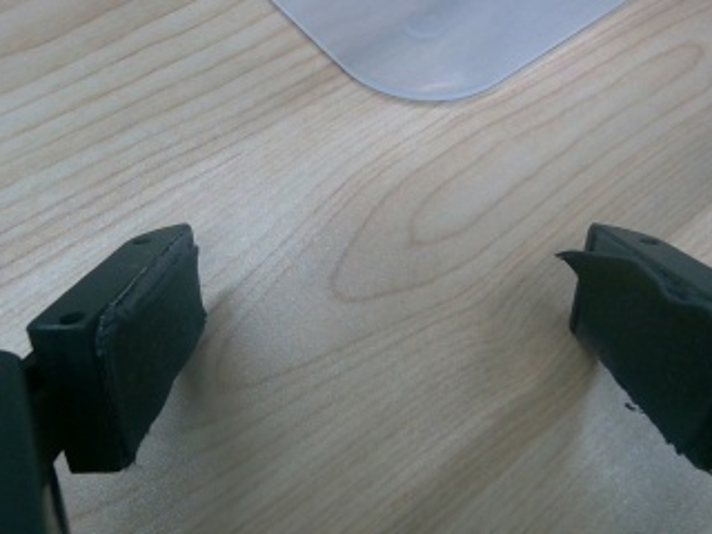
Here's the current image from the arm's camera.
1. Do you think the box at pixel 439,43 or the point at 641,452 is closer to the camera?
Going with the point at 641,452.
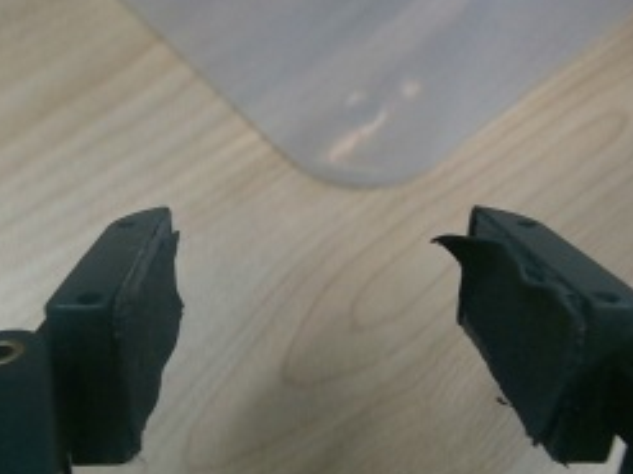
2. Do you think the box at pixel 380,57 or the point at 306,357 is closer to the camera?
Going with the point at 306,357.
